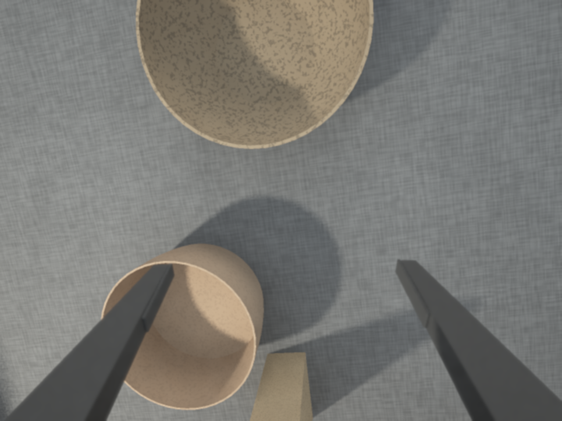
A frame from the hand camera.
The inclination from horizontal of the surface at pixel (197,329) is 0 deg.
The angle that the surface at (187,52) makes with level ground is 48 deg.
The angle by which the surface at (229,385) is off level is 89 deg.
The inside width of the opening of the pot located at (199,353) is 15.2 cm.
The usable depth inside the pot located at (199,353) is 7.5 cm.
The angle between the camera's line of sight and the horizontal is 78 deg.
